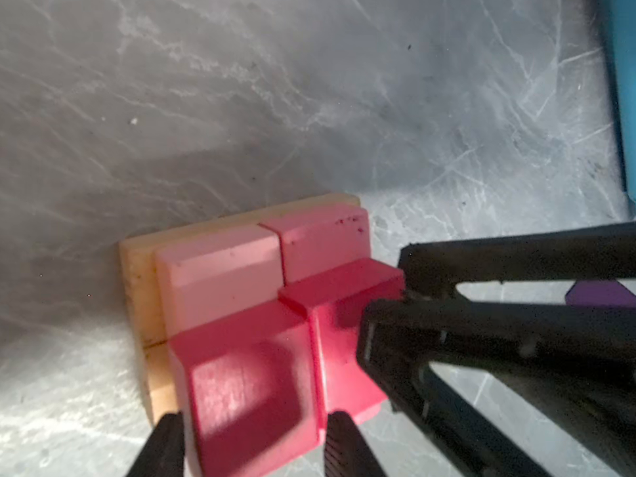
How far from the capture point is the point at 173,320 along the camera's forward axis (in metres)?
0.104

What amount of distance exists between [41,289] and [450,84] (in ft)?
0.530

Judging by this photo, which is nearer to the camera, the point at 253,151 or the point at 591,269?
the point at 591,269

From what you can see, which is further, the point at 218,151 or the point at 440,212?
the point at 440,212

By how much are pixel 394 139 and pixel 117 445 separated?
0.133 meters

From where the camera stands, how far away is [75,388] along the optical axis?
11.9 cm

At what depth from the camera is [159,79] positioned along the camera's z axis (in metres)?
0.116

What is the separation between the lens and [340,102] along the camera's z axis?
15.3 centimetres

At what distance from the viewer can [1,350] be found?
107 mm

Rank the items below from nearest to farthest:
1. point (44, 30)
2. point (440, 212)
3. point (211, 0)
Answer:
1. point (44, 30)
2. point (211, 0)
3. point (440, 212)

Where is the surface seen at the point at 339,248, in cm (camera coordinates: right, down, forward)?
(0.5, 0.2, 12.5)

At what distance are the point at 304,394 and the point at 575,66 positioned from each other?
210 millimetres

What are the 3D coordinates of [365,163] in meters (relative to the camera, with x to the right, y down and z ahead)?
(0.016, -0.027, 0.164)

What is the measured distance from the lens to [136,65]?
11.1cm

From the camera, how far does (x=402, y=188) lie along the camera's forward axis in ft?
0.579

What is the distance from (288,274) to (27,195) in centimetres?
7.0

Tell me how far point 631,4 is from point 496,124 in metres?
0.085

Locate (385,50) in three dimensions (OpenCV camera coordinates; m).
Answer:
(0.024, -0.065, 0.160)

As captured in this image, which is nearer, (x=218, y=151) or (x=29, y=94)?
(x=29, y=94)

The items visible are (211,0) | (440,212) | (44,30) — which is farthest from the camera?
(440,212)

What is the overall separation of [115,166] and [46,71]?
28 mm

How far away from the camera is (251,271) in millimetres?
111

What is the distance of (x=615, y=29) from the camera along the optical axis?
22.6 cm
